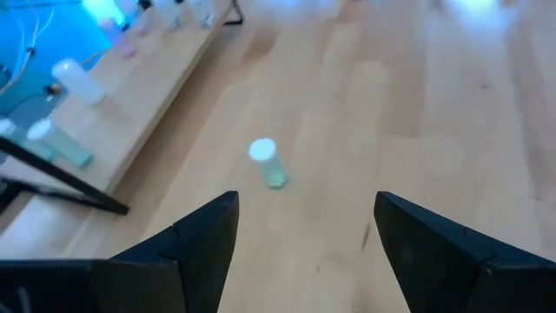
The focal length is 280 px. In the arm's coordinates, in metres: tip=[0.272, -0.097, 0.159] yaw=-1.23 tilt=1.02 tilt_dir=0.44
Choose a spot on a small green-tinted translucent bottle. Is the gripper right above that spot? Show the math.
Small green-tinted translucent bottle: pixel (268, 163)
Where the gripper would land: (324, 302)
Offset right in the image ≈ -0.041 m
Offset up in the image ≈ 0.113 m
Image right, in the arm's axes = (cos(yaw), sin(yaw)) = (cos(-1.23), sin(-1.23)) = (0.334, -0.942)
Image up, in the arm's axes = (-sin(yaw), cos(yaw)) = (0.942, 0.334)
Move = offset right × image right + offset up × image up = -0.041 × (0.334, -0.942) + 0.113 × (0.942, 0.334) = (0.093, 0.076) m
Goal = tip + move = (0.272, -0.097) + (0.093, 0.076) = (0.365, -0.021) m
Length of the move = √(0.093² + 0.076²) = 0.120 m
Lined up (within 0.02 m)? 0.120 ≥ 0.02, so no
